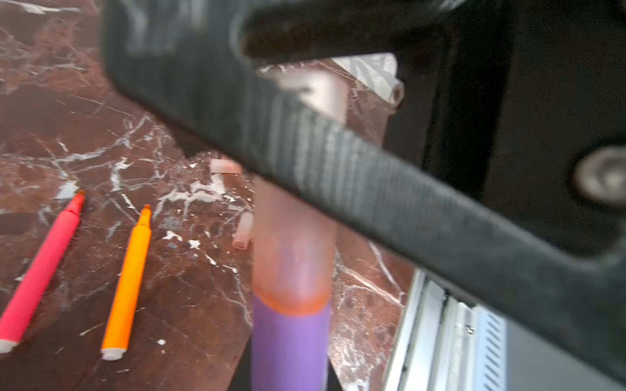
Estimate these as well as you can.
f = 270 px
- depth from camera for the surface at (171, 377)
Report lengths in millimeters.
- Roughly 195 mm from the viewpoint.
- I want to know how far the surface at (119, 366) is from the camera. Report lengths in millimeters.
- 184 mm, roughly.
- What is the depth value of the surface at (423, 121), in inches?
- The surface at (423, 121) sits about 2.6 in away.
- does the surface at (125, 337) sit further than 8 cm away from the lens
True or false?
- true
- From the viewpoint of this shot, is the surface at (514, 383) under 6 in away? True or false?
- false
